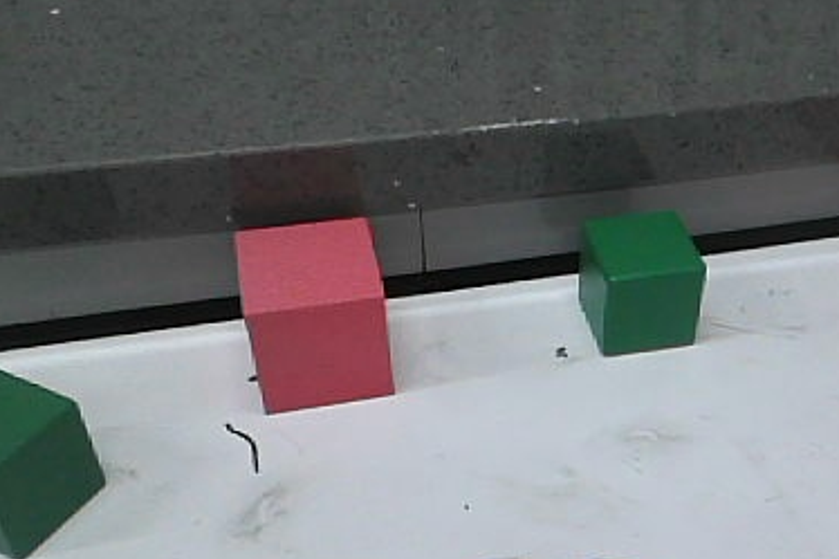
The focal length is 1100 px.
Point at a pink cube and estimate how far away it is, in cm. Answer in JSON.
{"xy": [310, 283], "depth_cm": 47.6}
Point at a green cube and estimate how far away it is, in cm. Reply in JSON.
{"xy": [1, 463], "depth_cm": 41.2}
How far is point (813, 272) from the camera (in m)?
0.59
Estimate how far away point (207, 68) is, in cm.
53.6
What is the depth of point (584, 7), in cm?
60.1
